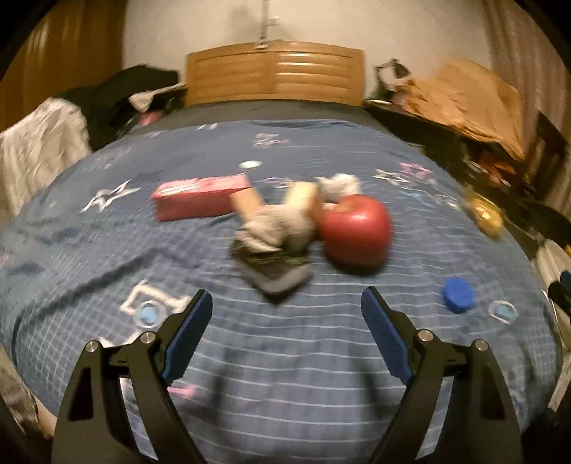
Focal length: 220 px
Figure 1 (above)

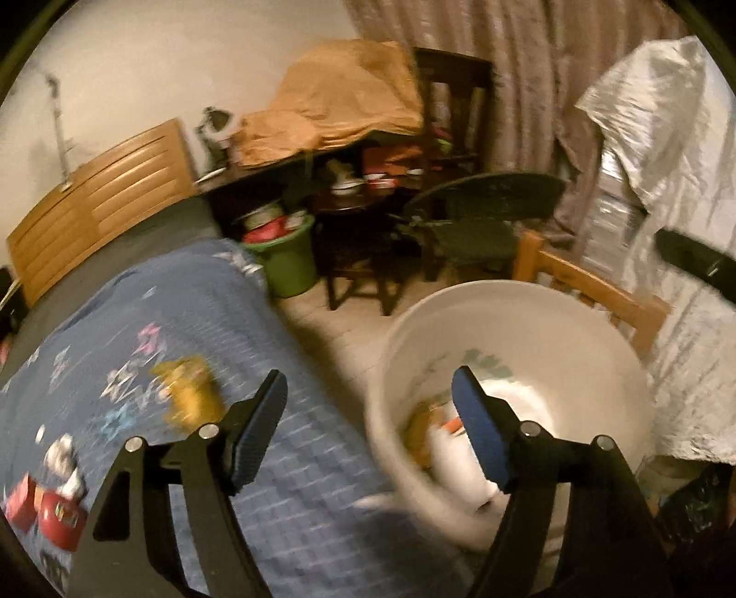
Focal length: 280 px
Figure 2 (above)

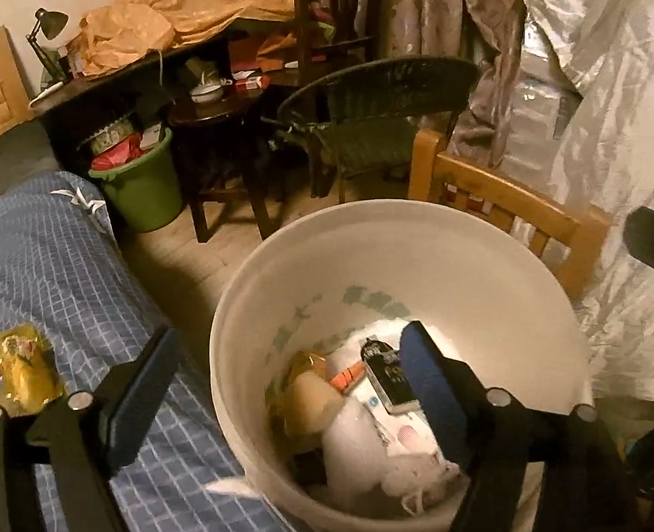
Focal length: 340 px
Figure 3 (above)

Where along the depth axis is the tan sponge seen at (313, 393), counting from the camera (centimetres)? 30 cm
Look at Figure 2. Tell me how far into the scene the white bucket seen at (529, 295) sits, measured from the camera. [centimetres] 28 cm
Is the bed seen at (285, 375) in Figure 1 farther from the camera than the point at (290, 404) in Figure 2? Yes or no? No
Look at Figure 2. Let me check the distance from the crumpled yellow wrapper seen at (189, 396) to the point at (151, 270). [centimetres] 53 cm
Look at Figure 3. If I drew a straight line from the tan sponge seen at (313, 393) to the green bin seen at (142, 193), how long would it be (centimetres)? 102 cm
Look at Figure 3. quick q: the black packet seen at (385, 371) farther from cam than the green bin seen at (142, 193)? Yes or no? No
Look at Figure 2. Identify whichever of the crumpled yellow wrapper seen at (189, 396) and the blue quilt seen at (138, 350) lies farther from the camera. The blue quilt
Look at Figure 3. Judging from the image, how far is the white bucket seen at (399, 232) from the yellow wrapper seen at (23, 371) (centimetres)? 34 cm
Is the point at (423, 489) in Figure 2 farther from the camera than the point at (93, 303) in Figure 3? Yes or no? No
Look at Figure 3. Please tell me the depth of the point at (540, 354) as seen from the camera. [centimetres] 22 cm
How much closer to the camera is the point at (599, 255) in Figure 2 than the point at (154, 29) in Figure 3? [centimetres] 34 cm
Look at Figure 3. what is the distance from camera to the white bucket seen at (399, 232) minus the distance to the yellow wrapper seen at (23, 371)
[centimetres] 14 cm
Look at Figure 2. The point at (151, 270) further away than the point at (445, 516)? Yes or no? Yes
